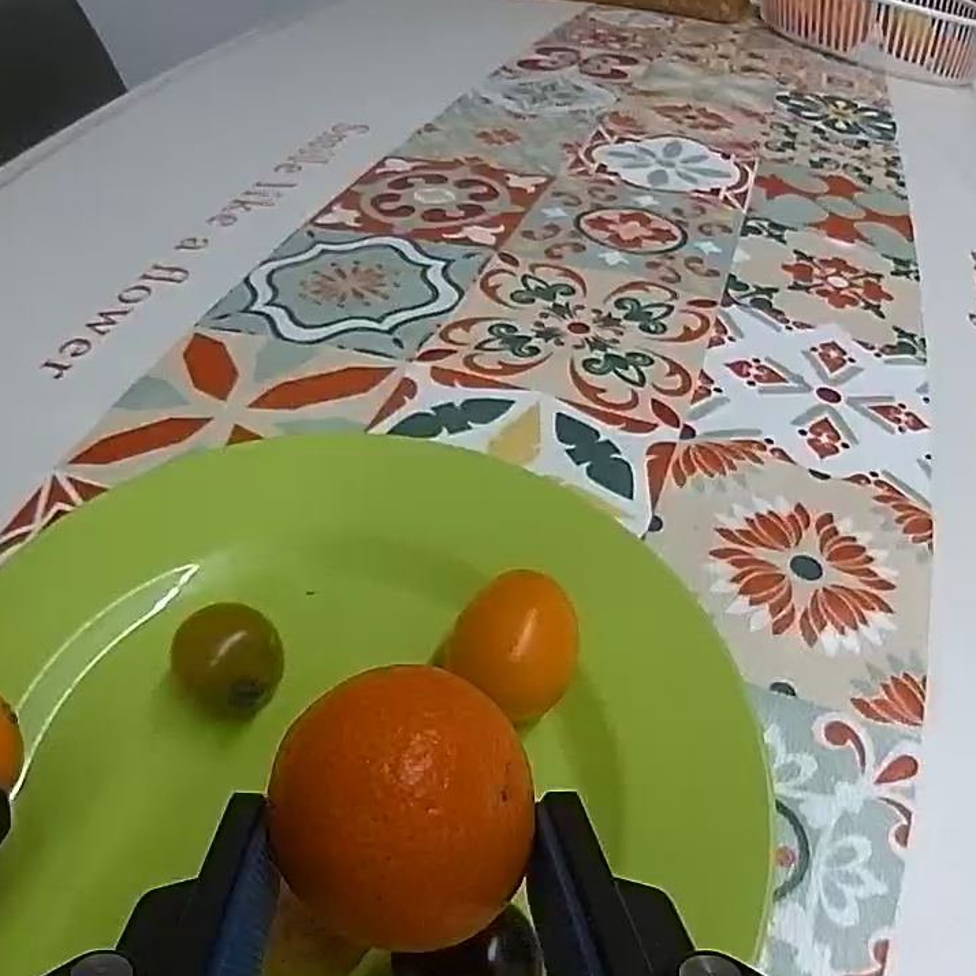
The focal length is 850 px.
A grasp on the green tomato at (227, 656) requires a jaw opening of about twenty-seven millimetres.
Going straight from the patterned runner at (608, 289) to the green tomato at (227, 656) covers two hundred thirty millimetres.
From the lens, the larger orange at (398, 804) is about one hundred three millimetres away.
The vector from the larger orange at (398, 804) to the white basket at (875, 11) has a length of eight hundred two millimetres.
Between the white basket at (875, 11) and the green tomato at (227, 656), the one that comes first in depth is the green tomato.
